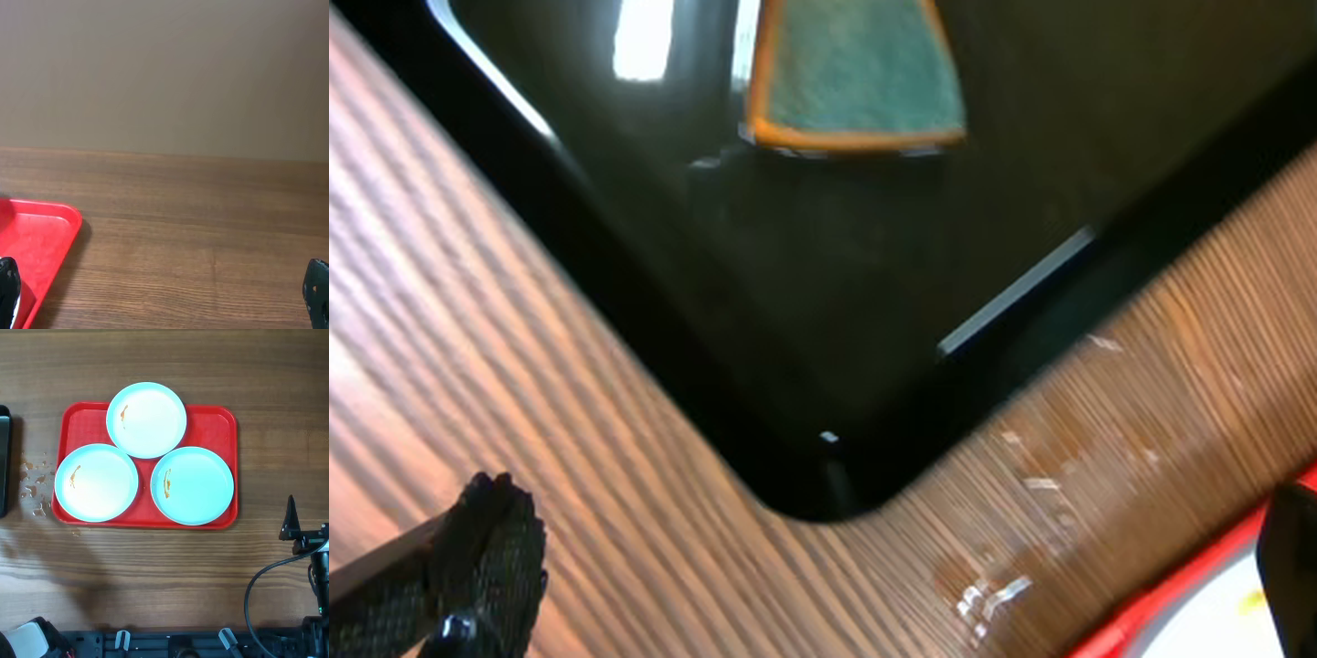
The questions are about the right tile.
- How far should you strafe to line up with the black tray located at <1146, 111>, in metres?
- Right by 0.077 metres
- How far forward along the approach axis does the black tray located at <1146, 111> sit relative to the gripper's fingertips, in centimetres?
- 15.5 centimetres
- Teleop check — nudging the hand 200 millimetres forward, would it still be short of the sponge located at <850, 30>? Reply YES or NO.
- NO
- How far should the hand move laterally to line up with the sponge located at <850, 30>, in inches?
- Left by 0.5 inches
